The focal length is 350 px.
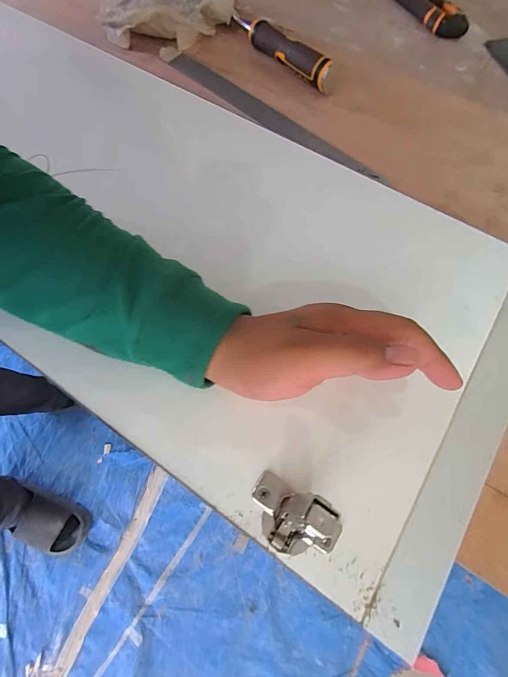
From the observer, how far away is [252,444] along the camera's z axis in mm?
263

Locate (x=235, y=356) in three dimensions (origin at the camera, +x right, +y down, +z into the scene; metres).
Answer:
(-0.013, 0.009, 0.212)

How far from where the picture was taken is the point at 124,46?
1.425 feet

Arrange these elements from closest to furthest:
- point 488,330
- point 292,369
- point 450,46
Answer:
point 292,369
point 488,330
point 450,46

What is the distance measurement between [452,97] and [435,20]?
0.140 m

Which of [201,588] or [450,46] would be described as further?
[201,588]

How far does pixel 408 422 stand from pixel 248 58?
46.8 centimetres

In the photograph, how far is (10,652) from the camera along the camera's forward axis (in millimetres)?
850

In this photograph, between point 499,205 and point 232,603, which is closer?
point 499,205

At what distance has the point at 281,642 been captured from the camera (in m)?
0.880

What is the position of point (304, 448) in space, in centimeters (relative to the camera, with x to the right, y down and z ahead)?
(3.5, 7.7, 26.0)

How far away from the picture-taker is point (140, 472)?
0.978 metres

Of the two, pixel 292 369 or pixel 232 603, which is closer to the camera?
pixel 292 369

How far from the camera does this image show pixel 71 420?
1.018 m

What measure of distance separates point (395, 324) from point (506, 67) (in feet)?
1.567

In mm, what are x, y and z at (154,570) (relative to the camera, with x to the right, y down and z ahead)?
(-260, 580, 919)

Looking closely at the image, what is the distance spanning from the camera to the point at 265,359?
0.200 m

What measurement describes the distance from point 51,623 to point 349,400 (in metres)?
1.040

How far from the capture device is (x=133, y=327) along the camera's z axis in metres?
0.228

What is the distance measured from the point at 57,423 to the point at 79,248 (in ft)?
3.138

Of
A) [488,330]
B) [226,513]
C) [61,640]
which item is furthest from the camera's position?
[61,640]

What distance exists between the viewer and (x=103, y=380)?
10.82 inches

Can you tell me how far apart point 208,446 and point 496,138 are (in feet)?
1.480
